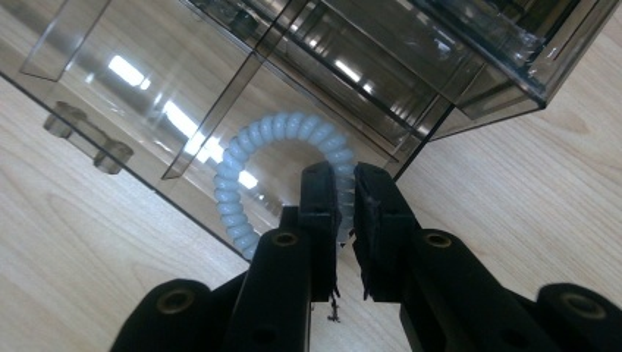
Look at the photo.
In three-dimensional space, how far apart are pixel (x=417, y=194) and pixel (x=370, y=285)?
=> around 11.1 cm
From where this photo was taken, how far away is pixel (x=201, y=289)?
=> around 6.1 cm
The organizer at (x=367, y=66) closer than 8 cm to the lens?
=> nope
At what distance from the camera does pixel (x=198, y=159) appear?
=> around 17.6 cm
Compute the depth of pixel (x=417, y=194) in camera coordinates.
=> around 18.0 cm
